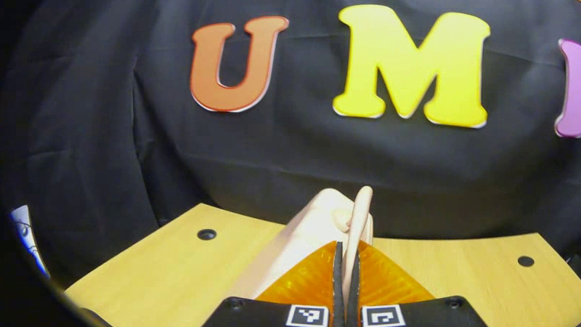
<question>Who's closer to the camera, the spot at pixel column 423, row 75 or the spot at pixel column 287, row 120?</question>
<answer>The spot at pixel column 423, row 75.</answer>
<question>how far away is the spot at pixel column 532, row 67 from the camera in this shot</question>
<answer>Approx. 230 millimeters.</answer>
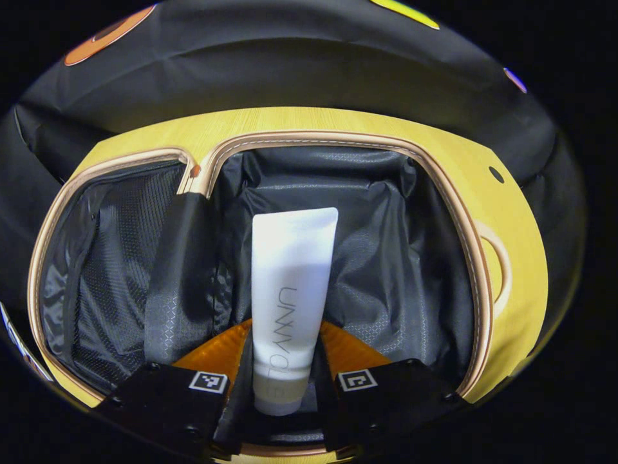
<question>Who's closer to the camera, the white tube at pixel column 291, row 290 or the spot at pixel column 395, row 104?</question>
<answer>The white tube at pixel column 291, row 290.</answer>
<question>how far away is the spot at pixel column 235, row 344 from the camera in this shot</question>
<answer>Approx. 96 millimeters.</answer>
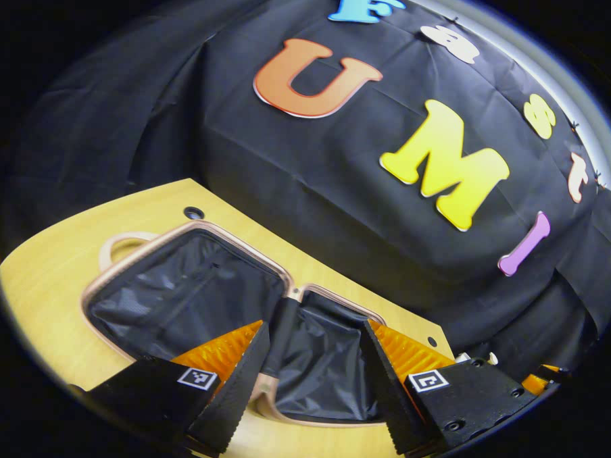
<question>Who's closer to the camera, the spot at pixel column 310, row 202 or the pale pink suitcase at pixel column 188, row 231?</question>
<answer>The pale pink suitcase at pixel column 188, row 231.</answer>
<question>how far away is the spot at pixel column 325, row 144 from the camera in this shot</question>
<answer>Approx. 469 millimeters.</answer>
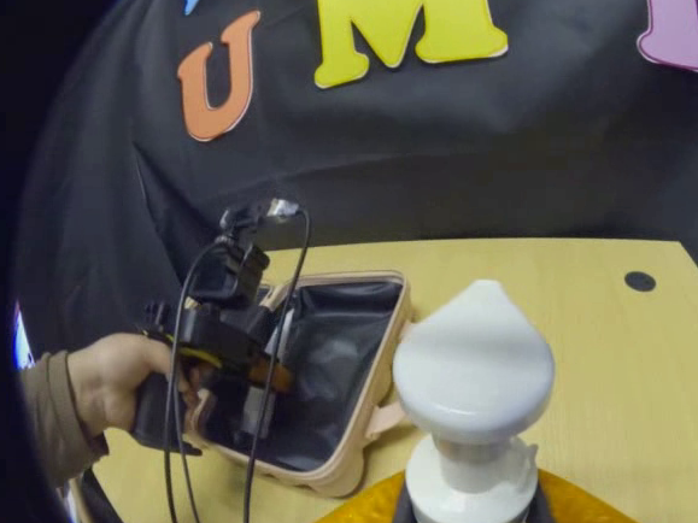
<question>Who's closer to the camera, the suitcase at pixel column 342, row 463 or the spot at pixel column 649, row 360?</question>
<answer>The suitcase at pixel column 342, row 463.</answer>
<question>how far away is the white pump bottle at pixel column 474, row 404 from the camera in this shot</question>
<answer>Approx. 68 millimeters.</answer>
